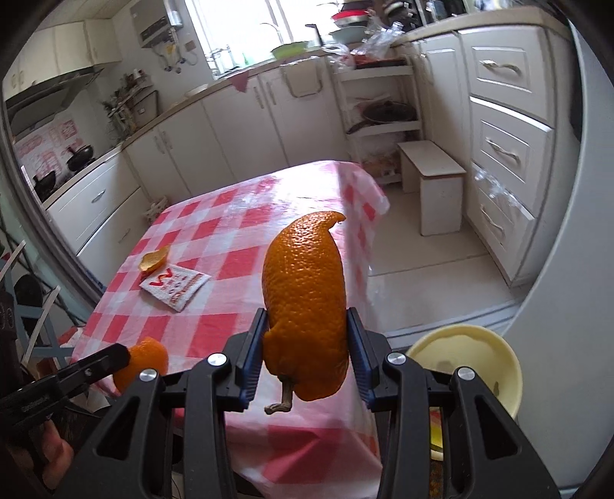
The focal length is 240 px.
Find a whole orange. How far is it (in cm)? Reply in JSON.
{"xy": [303, 285], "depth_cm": 10.8}
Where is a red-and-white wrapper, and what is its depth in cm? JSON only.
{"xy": [173, 285], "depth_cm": 30.8}
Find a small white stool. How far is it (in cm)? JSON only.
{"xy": [429, 172], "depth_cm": 67.8}
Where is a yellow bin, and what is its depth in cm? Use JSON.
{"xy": [451, 347], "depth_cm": 33.3}
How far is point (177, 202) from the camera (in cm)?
151.6
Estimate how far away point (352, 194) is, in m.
0.495
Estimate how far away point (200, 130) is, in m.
1.176
